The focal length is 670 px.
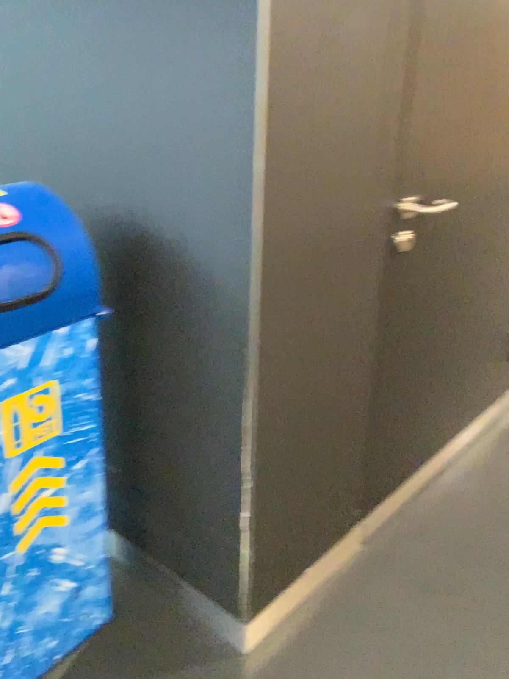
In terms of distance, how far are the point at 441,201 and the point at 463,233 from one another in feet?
0.71

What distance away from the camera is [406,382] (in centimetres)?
197

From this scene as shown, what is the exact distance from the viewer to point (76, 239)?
4.44 ft

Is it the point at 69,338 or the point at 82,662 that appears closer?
the point at 69,338

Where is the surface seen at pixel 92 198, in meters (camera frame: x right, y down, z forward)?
(-0.38, -0.33, 1.57)

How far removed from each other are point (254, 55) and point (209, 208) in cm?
30

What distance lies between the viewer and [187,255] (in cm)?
141

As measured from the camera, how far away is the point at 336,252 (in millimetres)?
1487

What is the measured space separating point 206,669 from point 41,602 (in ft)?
1.39

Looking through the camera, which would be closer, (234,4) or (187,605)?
(234,4)

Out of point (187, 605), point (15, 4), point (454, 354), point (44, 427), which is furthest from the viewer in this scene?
point (454, 354)

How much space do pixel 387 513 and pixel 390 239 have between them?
928 millimetres

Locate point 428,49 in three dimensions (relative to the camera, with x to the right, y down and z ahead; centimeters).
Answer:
(40, -67, 155)

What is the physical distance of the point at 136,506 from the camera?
1817 millimetres

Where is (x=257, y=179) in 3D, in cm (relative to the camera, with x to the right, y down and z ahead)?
(0, -29, 122)

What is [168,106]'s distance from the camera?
4.34 feet

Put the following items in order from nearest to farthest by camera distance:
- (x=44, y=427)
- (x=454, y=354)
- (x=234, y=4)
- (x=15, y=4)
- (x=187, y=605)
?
(x=234, y=4)
(x=44, y=427)
(x=15, y=4)
(x=187, y=605)
(x=454, y=354)

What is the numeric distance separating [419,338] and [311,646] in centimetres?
87

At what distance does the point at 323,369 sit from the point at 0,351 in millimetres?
720

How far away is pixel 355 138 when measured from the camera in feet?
4.66

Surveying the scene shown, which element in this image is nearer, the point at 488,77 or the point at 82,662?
the point at 82,662

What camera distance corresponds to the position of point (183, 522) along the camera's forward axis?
170 cm

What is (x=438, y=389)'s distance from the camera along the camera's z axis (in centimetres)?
216
